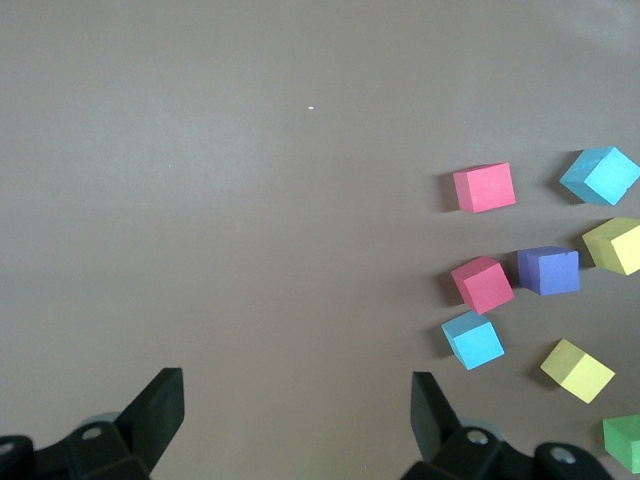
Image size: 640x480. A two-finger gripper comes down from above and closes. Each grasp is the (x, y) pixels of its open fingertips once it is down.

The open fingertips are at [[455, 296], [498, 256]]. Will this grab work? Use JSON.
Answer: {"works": true}

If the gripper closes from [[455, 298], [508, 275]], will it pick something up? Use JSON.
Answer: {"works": true}

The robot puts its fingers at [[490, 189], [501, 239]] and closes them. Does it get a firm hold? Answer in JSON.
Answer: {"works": false, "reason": "finger_hits_object"}

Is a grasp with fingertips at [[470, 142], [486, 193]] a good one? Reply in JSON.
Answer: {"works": false, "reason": "finger_hits_object"}

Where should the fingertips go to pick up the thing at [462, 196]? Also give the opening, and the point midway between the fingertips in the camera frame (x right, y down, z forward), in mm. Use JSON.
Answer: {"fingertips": [[476, 162], [489, 213]], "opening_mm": 78, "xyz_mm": [237, -84, 572]}

